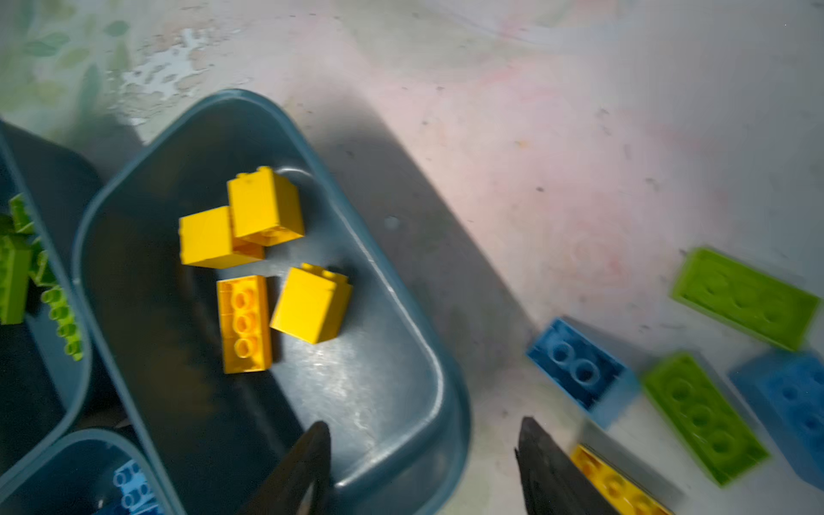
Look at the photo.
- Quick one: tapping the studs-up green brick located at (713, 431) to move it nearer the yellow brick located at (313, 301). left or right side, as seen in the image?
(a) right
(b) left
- (a) right
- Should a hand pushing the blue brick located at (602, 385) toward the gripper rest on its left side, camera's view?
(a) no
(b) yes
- (a) no
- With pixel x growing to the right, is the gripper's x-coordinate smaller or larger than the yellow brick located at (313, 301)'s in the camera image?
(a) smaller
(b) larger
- (b) larger
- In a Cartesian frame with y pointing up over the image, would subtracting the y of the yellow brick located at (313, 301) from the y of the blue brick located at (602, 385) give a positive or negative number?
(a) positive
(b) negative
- (b) negative
